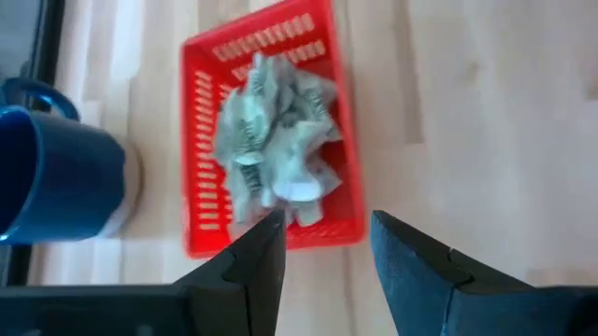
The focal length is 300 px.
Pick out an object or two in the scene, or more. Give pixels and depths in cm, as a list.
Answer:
- pale green wrappers (271, 131): 20.0 cm

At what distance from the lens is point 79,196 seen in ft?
0.75

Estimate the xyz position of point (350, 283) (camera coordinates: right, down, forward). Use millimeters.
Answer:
(33, 75, 201)

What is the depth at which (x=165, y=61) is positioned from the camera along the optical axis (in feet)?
0.98

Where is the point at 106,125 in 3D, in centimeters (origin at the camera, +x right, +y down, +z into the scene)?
(-20.4, -4.7, 31.4)

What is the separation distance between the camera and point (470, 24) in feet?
0.66

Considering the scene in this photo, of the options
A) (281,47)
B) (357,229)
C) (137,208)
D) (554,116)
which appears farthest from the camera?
(137,208)

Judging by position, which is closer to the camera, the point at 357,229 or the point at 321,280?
the point at 357,229

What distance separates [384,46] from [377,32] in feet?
0.04

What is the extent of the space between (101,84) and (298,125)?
26.4 cm

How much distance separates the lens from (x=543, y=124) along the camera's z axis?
17.6cm

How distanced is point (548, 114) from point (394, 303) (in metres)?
0.17

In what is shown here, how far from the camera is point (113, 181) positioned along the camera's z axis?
0.25 meters

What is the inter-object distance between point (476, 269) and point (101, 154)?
276 mm

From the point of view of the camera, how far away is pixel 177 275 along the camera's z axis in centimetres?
25.2

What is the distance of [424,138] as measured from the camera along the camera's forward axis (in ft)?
0.65

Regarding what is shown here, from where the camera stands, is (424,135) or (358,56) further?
(358,56)

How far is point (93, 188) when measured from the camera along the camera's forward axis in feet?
0.78
